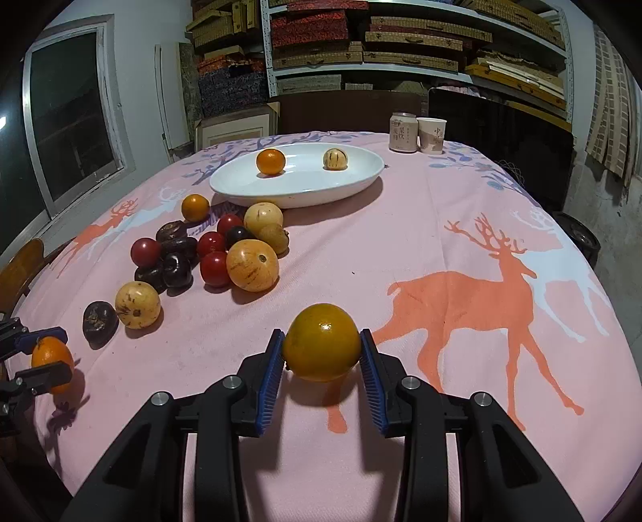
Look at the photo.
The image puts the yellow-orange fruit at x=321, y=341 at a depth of 10 centimetres.
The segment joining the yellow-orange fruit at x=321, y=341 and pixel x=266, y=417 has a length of 4 centimetres.
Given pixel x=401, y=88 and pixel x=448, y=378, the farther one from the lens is pixel x=401, y=88.
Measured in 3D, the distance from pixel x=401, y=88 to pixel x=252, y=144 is 107 centimetres.
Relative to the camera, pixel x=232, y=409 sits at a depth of 7 centimetres.
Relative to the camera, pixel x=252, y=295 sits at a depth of 19 centimetres.
